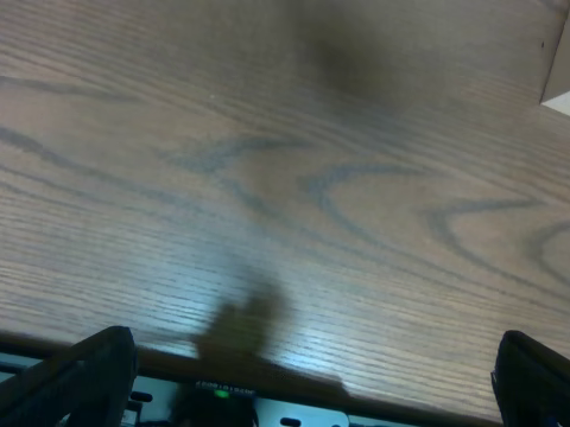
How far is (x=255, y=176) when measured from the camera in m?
0.321

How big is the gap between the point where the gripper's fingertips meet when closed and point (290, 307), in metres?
0.228

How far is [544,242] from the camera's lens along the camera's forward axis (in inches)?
13.06

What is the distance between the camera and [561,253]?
1.089 ft

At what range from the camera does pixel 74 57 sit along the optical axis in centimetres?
31.8

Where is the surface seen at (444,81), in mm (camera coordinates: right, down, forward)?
(142, -118, 333)

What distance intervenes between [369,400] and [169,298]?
0.187 metres

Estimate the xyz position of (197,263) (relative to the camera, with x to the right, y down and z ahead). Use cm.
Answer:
(-7.0, 4.1, 31.6)

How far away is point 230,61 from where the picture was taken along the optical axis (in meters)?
0.324

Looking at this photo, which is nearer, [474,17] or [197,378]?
[197,378]

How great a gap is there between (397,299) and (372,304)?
0.022 m

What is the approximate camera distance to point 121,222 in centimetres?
31.5

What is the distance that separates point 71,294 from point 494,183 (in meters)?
0.365

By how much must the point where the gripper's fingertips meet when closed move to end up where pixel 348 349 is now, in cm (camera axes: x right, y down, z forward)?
(4.8, 8.0, 22.5)

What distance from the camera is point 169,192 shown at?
317mm

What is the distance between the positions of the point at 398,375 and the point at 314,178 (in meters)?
0.182

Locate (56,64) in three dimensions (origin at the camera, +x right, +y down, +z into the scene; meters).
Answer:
(-0.181, -0.118, 0.317)

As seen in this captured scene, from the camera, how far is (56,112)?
1.035 ft

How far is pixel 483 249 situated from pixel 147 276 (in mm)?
285

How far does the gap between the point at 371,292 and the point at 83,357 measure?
0.890 feet

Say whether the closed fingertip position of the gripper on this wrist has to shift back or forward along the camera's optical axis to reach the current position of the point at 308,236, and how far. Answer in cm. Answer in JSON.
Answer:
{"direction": "forward", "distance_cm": 22.6}

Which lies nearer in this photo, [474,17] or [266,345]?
[266,345]

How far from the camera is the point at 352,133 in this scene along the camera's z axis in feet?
1.072

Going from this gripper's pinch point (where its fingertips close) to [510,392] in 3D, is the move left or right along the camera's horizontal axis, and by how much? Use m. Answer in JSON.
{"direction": "right", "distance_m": 0.046}
